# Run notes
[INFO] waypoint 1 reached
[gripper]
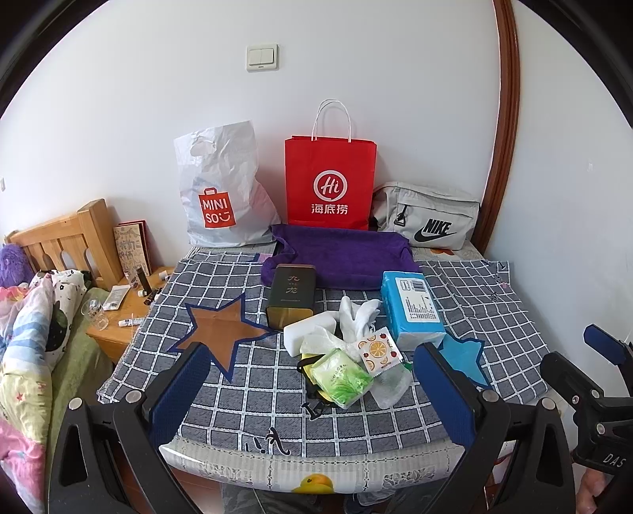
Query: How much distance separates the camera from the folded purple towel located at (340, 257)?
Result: Approximately 604 millimetres.
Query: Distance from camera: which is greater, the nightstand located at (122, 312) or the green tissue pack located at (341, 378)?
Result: The nightstand.
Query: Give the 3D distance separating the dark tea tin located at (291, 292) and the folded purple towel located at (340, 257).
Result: Approximately 231 millimetres.
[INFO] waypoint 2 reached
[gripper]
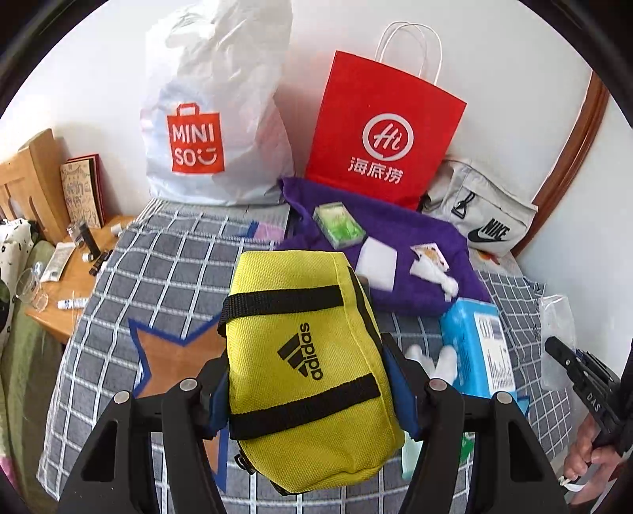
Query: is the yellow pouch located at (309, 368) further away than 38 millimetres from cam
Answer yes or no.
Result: Yes.
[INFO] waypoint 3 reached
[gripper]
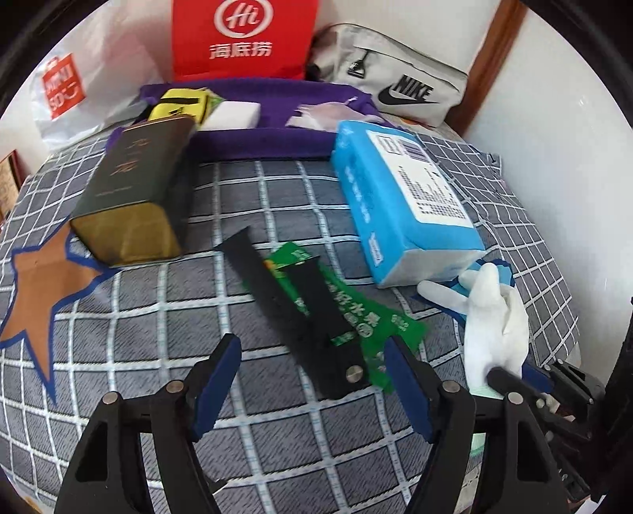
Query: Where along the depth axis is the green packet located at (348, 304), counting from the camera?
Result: Approximately 163 millimetres.
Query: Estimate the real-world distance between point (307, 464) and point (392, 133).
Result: Approximately 281 millimetres.
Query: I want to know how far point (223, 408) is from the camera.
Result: Approximately 120 millimetres.
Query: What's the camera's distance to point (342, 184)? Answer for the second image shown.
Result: Approximately 409 millimetres.
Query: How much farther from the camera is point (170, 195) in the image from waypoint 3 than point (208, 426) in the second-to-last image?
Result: 65 millimetres.
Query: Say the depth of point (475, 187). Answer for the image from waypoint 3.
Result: Approximately 316 millimetres.
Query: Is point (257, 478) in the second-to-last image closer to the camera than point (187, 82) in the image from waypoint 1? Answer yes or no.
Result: Yes.
